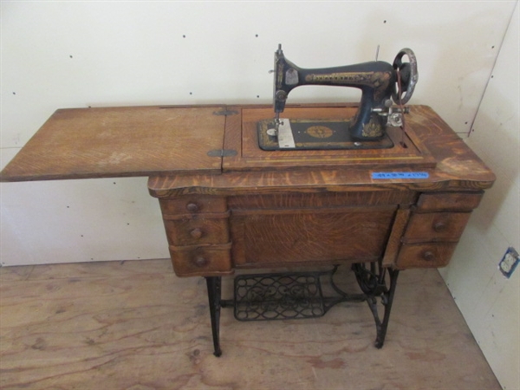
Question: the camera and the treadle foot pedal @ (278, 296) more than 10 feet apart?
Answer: No.

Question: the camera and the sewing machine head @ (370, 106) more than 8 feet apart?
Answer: No.

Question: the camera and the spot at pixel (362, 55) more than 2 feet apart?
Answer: Yes.

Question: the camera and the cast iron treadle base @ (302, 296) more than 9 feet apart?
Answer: No.

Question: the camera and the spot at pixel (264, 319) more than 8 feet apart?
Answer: No.

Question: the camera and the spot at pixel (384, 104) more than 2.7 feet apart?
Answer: Yes.

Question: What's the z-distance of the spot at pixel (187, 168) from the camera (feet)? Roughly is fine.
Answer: Roughly 4 feet.

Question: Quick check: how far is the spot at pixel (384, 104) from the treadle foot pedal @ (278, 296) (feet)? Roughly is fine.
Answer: Roughly 3 feet.

